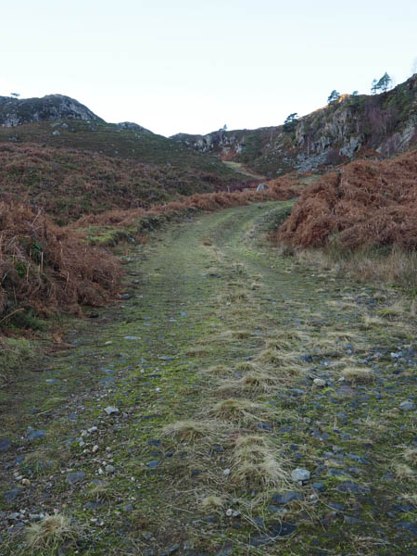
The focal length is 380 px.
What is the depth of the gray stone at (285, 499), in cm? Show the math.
Opposite edges: (273, 501), (301, 494)
Real size ≈ 18.9 cm
Size in pixels = √((301 − 273)² + (501 − 494)²) = 29 px
Depth = focal length × real size / size in pixels = 380 × 18.9 / 29 = 247.7 cm
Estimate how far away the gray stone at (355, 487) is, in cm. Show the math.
Opposite edges: (337, 485), (369, 490)
Real size ≈ 21.6 cm
Size in pixels = √((369 − 337)² + (490 − 485)²) = 32 px
Depth = focal length × real size / size in pixels = 380 × 21.6 / 32 = 256.5 cm
